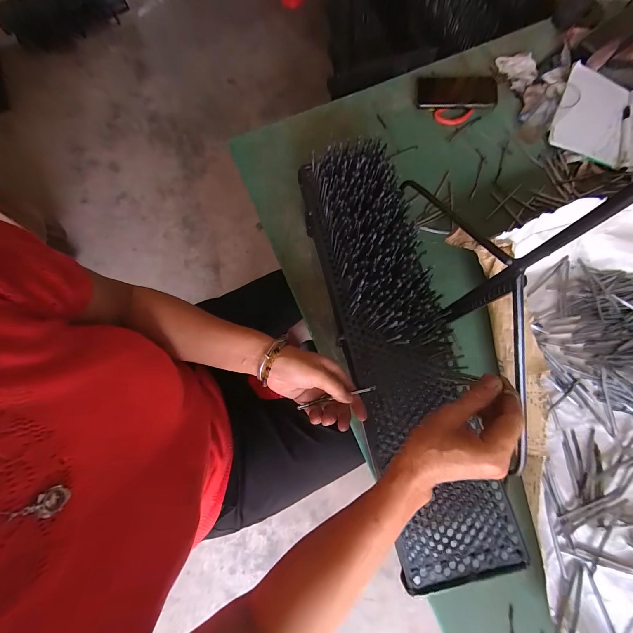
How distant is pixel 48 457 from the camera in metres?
0.180

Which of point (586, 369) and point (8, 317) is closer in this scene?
point (8, 317)

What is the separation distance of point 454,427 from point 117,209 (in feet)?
5.220

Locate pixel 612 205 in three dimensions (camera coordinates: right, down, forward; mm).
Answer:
(174, -65, 158)

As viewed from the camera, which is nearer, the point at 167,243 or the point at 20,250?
the point at 20,250

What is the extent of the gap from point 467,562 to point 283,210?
57.1 cm

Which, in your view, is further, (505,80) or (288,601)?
(505,80)

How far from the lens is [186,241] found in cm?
125.8

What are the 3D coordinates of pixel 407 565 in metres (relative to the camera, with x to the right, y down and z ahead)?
(0.106, 0.292, 0.314)

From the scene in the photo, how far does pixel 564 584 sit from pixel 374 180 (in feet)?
2.013

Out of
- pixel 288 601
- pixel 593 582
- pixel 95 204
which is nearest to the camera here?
pixel 288 601

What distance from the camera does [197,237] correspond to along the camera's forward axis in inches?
49.96

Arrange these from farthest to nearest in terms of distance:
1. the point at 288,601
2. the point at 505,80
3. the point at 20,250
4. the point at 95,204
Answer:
the point at 95,204 > the point at 505,80 > the point at 288,601 > the point at 20,250

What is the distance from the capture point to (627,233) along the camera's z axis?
0.456 metres

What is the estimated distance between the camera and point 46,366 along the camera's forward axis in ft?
0.636

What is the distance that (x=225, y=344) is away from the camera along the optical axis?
13.15 inches

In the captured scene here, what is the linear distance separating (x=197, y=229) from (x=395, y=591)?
1.555m

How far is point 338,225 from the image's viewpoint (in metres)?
0.380

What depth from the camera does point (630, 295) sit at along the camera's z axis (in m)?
0.453

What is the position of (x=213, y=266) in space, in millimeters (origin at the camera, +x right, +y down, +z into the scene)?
(-459, -224, 1197)

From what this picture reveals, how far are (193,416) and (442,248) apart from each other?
48.2cm

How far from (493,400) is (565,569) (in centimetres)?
33.9

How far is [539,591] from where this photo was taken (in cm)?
36.3
